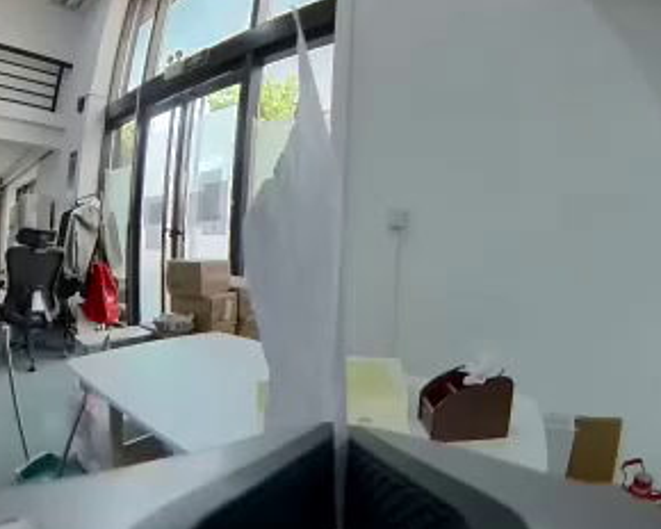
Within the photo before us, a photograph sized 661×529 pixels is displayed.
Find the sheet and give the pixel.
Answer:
(304, 231)

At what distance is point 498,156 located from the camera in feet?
4.136

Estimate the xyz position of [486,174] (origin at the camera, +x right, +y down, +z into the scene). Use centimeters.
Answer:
(63.1, -36.4, 128.9)

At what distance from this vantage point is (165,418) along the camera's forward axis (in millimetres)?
612

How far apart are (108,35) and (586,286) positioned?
553.2cm

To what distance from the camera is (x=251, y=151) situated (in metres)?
2.434

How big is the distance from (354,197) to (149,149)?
2695 mm

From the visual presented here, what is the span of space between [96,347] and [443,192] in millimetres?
1590

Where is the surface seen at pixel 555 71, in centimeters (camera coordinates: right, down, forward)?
(89.5, -77.2, 111.3)

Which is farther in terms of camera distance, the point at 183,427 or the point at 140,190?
the point at 140,190

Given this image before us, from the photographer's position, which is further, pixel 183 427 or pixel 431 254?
pixel 431 254

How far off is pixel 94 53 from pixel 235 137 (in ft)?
10.539

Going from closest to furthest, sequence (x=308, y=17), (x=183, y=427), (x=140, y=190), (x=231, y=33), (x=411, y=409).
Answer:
(x=183, y=427)
(x=411, y=409)
(x=308, y=17)
(x=231, y=33)
(x=140, y=190)

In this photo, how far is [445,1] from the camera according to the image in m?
1.339

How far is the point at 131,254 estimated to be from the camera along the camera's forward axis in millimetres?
3296

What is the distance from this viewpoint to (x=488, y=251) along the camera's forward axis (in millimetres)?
1290

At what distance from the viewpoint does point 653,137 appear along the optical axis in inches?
36.72

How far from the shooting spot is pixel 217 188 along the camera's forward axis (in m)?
2.616
